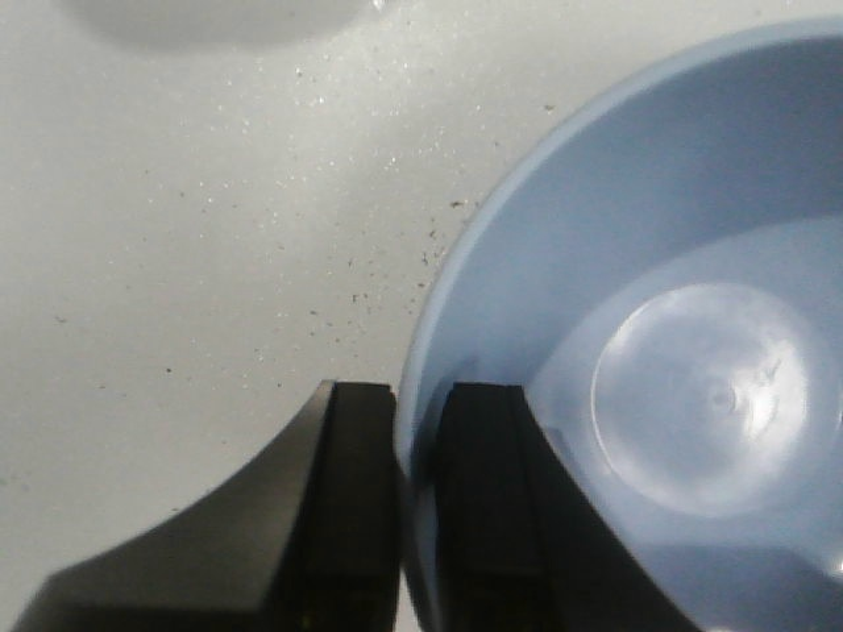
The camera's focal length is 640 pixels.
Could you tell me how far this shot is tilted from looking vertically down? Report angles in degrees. 10°.
